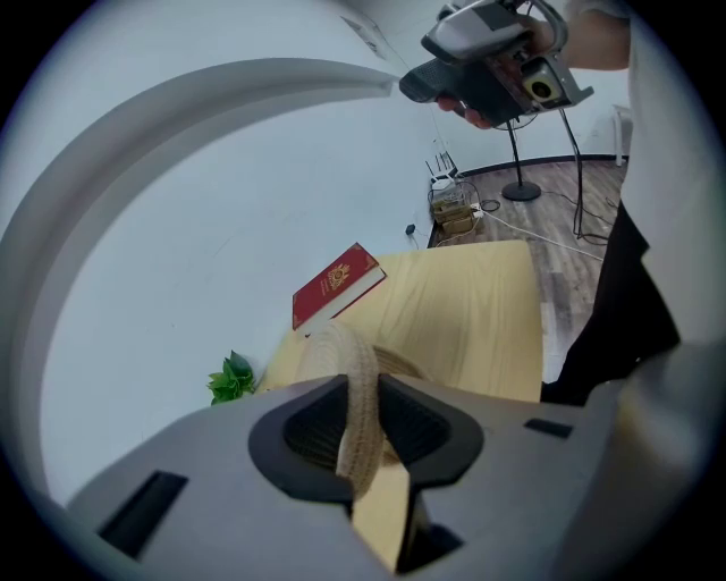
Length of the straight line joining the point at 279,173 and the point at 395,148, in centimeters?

Approx. 103.2 cm

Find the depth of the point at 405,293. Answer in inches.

Approx. 14.5 in

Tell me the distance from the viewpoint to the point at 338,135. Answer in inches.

Approx. 26.8 in

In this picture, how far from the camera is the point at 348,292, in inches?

Approx. 16.5 in

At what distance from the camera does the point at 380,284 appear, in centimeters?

Approx. 43.0 cm

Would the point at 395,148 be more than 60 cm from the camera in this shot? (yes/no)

Yes

